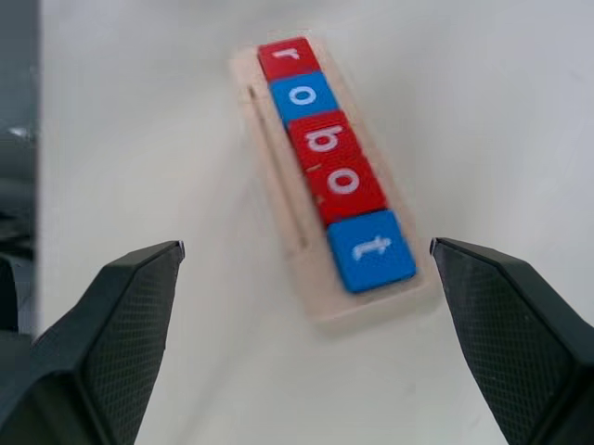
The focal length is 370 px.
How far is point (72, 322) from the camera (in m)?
0.061
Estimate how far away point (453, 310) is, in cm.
9.5
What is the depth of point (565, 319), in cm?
6.3
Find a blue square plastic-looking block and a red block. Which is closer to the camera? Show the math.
Blue square plastic-looking block: pixel (369, 247), depth ≈ 13.4 cm
Red block: pixel (290, 57), depth ≈ 18.2 cm
Comparison: 13.4 < 18.2
Answer: blue square plastic-looking block
